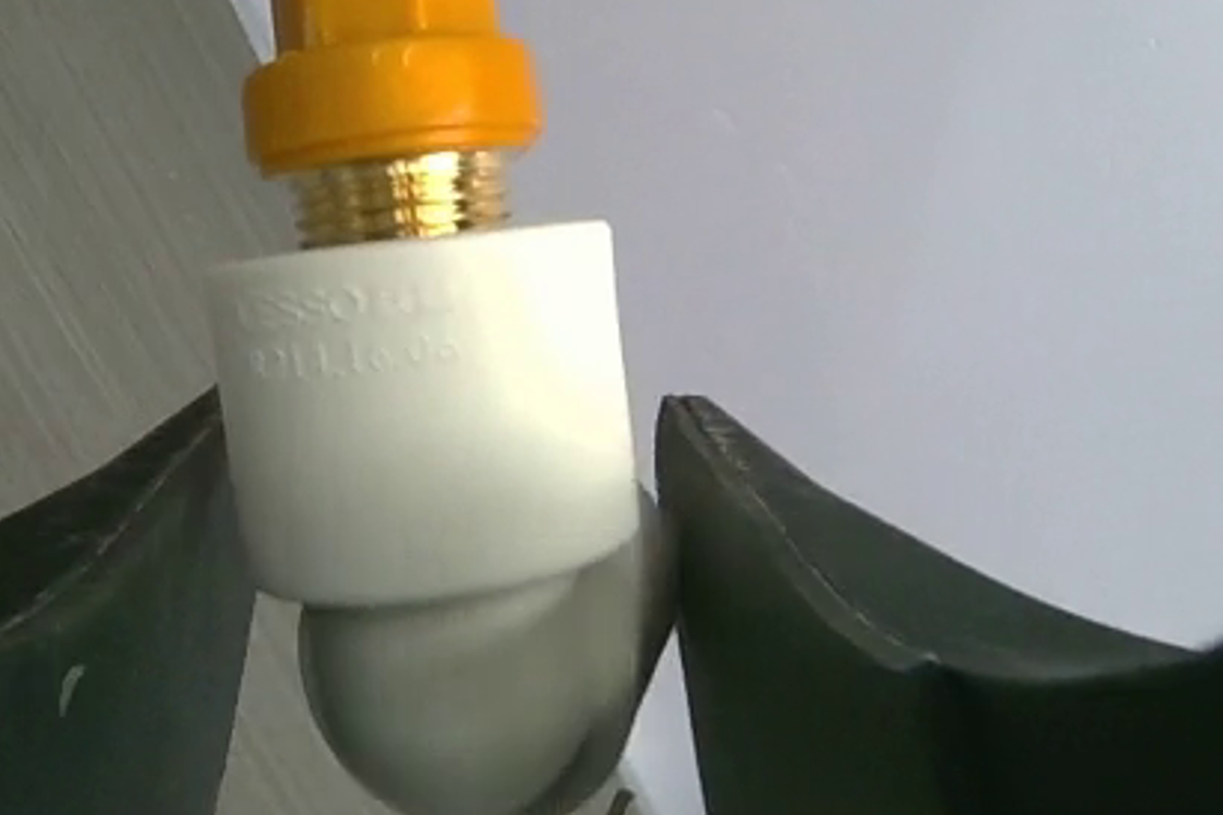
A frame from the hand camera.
Input: how wide would u say the white fitting at (427, 394) is
Output: approx. 0.037 meters
